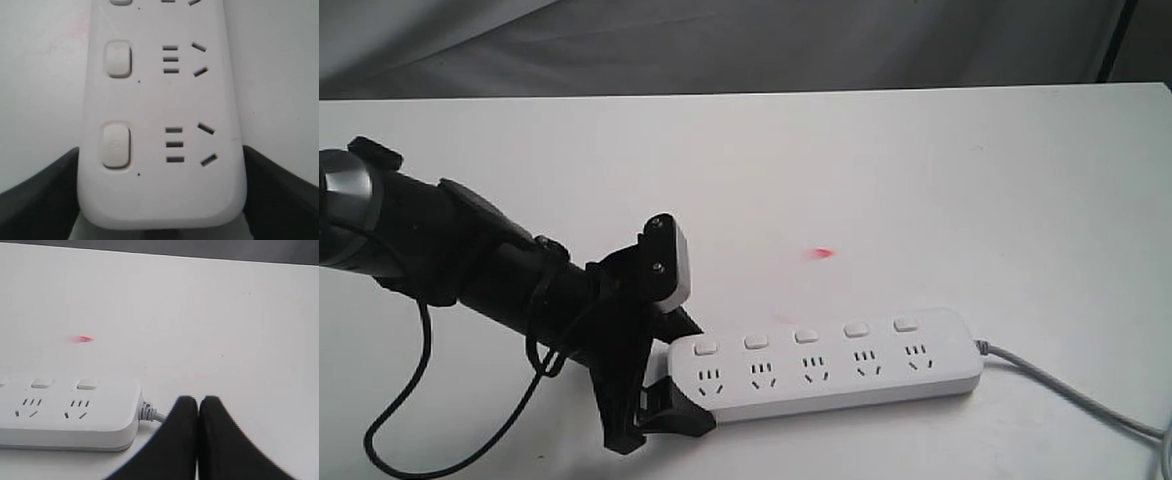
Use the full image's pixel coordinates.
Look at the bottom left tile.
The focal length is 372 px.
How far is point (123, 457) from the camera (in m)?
0.320
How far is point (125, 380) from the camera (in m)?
0.357
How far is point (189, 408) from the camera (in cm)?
10.6
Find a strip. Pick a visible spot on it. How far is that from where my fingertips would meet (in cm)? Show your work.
Where the fingertips would meet: pixel (198, 442), depth ≈ 12.0 cm
Strip: pixel (42, 410), depth ≈ 31.9 cm
Forward = object depth - fingertip depth = 31.9 - 12.0 = 19.9 cm
Right of the fingertips ≈ -12.9 cm
Down from the fingertips ≈ 2.8 cm
Straight-line distance = sqrt(forward^2 + right^2 + down^2) = sqrt(19.9^2 + (-12.9)^2 + 2.8^2) = 23.9 cm
